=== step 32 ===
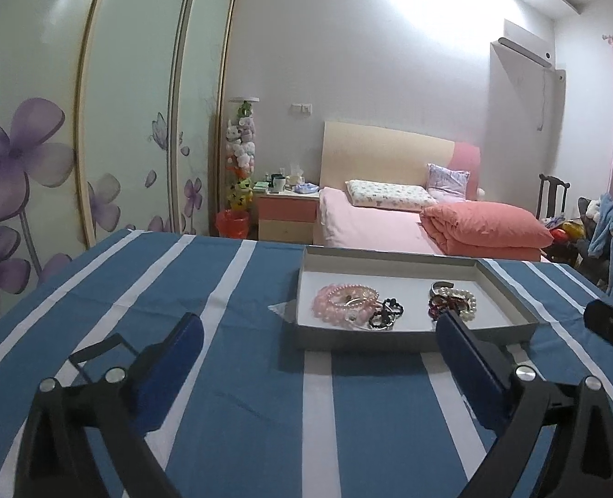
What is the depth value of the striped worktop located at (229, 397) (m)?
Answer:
0.22 m.
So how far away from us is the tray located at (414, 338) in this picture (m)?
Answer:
0.28 m.
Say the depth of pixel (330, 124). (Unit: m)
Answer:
2.11 m.
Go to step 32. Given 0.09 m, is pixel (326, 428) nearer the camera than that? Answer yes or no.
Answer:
No.
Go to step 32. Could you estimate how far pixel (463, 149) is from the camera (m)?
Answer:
2.14 m.
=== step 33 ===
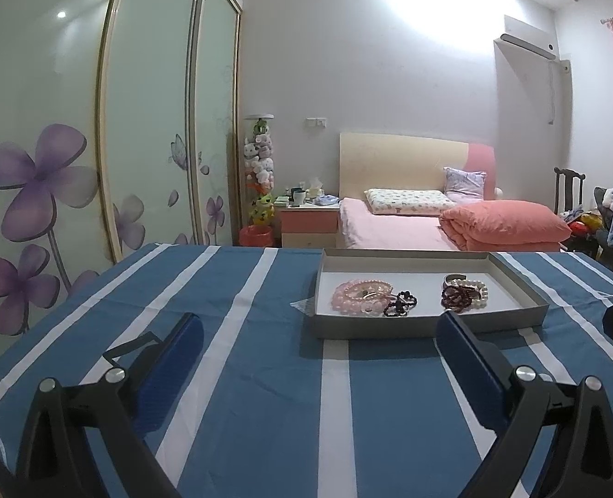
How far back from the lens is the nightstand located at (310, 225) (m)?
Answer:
2.14 m.
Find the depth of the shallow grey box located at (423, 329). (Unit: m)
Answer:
0.30 m.
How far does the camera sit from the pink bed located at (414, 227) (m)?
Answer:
1.65 m.
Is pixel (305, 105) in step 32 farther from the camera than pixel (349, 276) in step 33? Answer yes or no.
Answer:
Yes.
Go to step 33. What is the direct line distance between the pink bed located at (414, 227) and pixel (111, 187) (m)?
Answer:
1.61 m.
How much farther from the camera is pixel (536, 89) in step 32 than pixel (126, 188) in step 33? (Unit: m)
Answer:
0.94 m.
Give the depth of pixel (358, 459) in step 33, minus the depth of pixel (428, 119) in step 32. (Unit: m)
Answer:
-1.94 m.
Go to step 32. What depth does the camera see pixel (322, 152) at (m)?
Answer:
2.18 m.
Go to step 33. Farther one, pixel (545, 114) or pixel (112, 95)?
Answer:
Pixel (545, 114).
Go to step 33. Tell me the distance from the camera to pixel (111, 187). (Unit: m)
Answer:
0.85 m.
